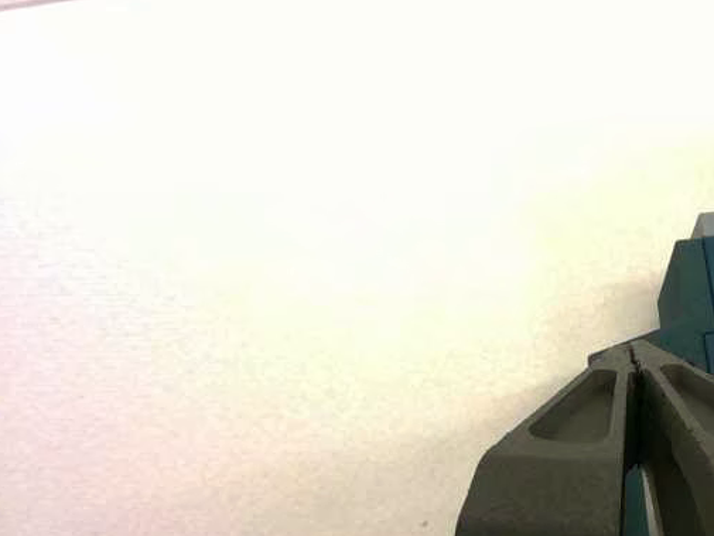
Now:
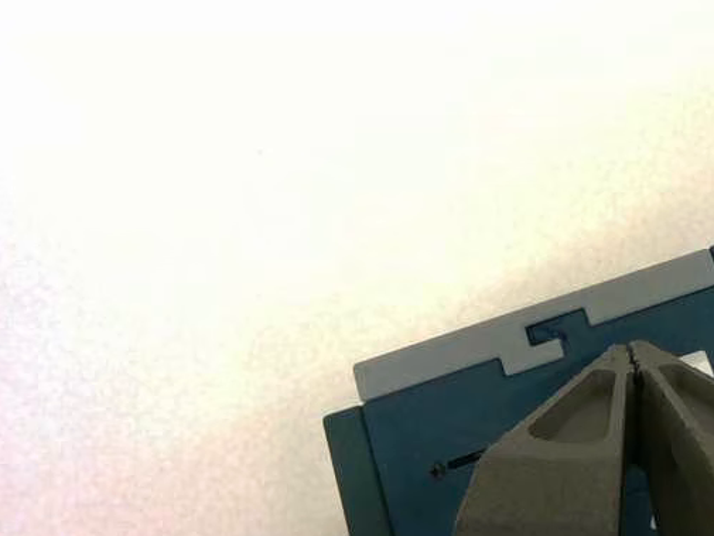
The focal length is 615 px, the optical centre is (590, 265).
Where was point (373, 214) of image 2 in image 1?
[643, 165]
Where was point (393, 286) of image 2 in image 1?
[651, 218]
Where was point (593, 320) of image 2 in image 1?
out of view
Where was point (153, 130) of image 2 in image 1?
[492, 78]
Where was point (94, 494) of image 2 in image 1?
[406, 313]
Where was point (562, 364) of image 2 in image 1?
out of view
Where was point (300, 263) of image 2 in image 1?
[584, 188]
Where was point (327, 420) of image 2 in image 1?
[677, 243]
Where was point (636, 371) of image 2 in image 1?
on the gripper
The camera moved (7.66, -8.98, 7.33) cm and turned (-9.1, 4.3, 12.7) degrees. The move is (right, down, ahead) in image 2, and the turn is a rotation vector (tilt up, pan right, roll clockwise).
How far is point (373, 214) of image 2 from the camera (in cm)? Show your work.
Same point in image 1: (643, 165)
Lens distortion: small
With the camera's turn undone = (643, 165) rotated by (9.1, -4.3, -12.7) degrees = (563, 58)
Parallax in x = 563 - 373 = 190 px
Pixels from centre = 563 - 590 = -27 px
Depth = (focal length * move right - pixels from centre * move ahead) / parallax = (615 * 7.66 - (-27) * 7.33) / 190 = (4710.9 - (-197.91)) / 190 = 4908.81 / 190 = 25.8 cm
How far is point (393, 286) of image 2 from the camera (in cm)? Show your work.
Same point in image 1: (651, 218)
Lens distortion: small
With the camera's turn undone = (651, 218) rotated by (9.1, -4.3, -12.7) degrees = (583, 111)
Parallax in x = 583 - 393 = 190 px
Pixels from centre = 583 - 590 = -7 px
Depth = (focal length * move right - pixels from centre * move ahead) / parallax = (615 * 7.66 - (-7) * 7.33) / 190 = (4710.9 - (-51.31)) / 190 = 4762.21 / 190 = 25.1 cm
